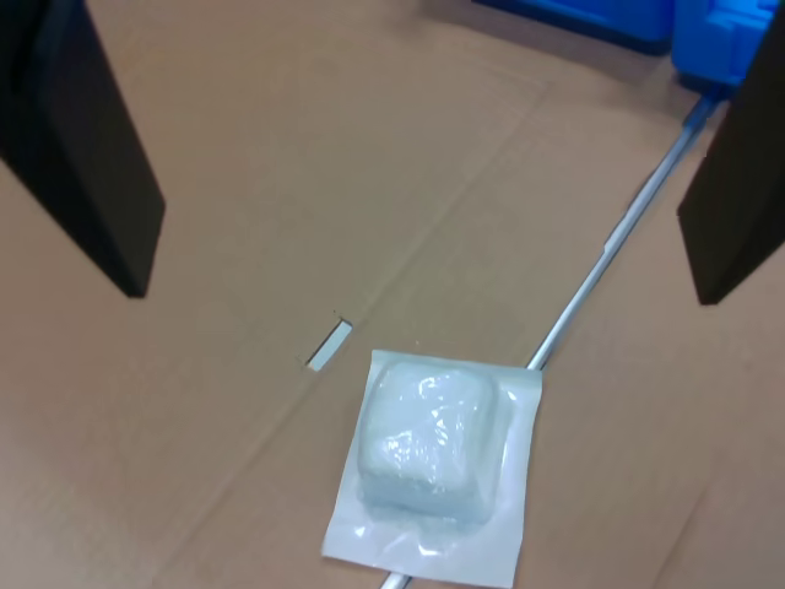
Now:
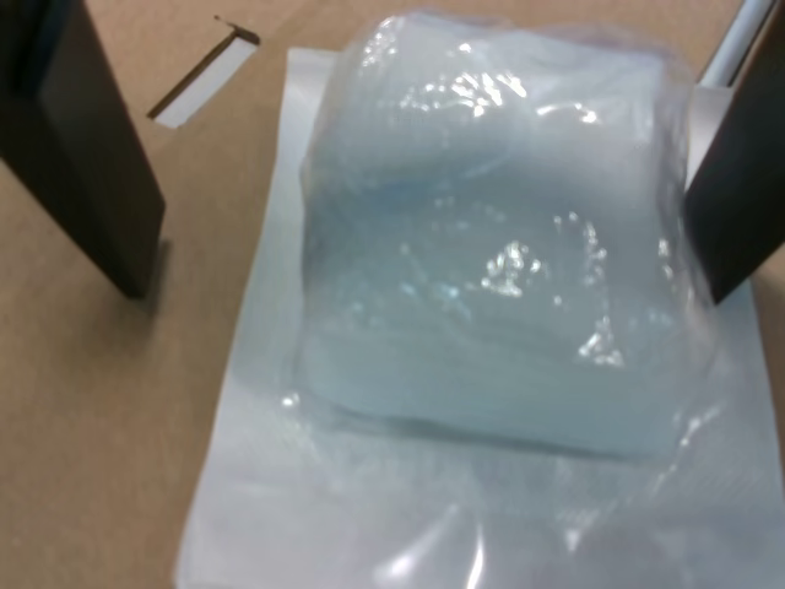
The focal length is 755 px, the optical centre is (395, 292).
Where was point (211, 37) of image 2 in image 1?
[332, 322]
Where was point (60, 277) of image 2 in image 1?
[276, 438]
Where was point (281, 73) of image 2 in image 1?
[361, 342]
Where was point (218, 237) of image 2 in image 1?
[336, 422]
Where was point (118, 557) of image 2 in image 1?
[304, 547]
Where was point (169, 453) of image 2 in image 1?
[320, 511]
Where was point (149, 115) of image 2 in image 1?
[305, 363]
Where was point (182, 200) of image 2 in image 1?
[321, 405]
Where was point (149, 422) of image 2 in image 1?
[312, 499]
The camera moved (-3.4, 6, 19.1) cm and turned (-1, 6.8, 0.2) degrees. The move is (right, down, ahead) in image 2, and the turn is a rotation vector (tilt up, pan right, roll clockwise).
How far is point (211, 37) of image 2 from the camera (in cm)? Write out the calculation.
Match in image 1: (332, 322)
Lens distortion: small
Without the rotation = (332, 322) rotated by (1, -6.8, -0.2) degrees = (241, 310)
Parallax in y = 310 - 37 = 273 px
Pixels from centre = 310 - 292 = 18 px
Depth = (focal length × move down - pixels from centre × move ahead) / parallax = (755 × 6 - 18 × 19.1) / 273 = (4530 - 343.8) / 273 = 4186.2 / 273 = 15.3 cm
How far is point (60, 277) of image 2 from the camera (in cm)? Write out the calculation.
Match in image 1: (276, 438)
Lens distortion: small
Without the rotation = (276, 438) rotated by (1, -6.8, -0.2) degrees = (183, 429)
Parallax in y = 429 - 277 = 152 px
Pixels from centre = 429 - 292 = 137 px
Depth = (focal length × move down - pixels from centre × move ahead) / parallax = (755 × 6 - 137 × 19.1) / 152 = (4530 - 2616.7) / 152 = 1913.3 / 152 = 12.6 cm
